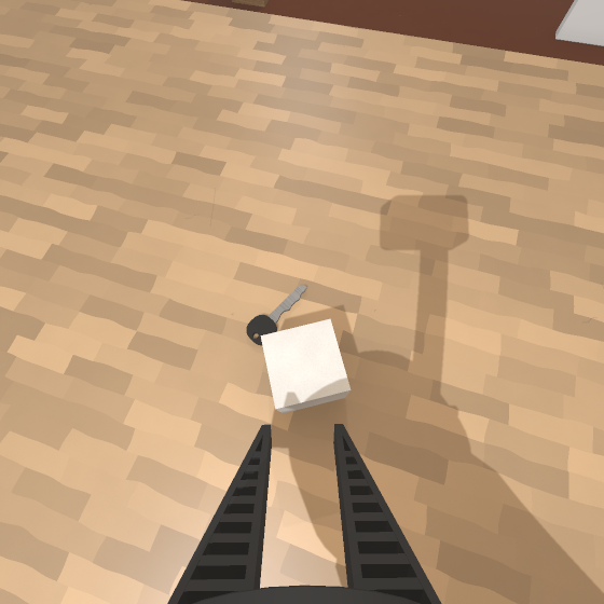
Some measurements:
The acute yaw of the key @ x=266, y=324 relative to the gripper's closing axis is 46°.
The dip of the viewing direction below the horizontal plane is 69°.
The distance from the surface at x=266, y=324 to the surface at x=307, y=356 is 55 mm.
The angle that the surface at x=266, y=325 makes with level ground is 1°.
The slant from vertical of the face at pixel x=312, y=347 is 90°.
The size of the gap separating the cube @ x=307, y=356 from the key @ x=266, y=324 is 6 mm.
